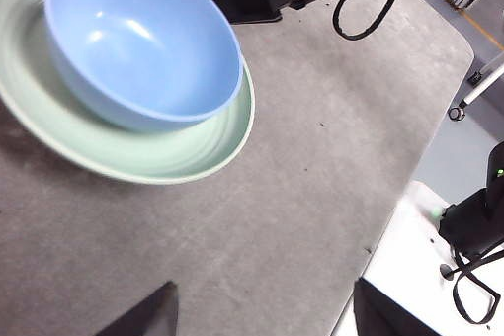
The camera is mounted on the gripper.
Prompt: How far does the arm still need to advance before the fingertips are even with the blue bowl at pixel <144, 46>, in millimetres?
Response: 288 mm.

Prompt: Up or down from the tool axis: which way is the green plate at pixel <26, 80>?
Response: Up.

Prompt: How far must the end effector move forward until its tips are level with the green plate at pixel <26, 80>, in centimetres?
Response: 21.9 cm.

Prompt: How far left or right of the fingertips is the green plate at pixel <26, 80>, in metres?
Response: 0.171 m left.

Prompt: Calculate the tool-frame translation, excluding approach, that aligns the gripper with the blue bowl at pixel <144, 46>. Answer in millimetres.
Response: 103 mm left, 48 mm up.

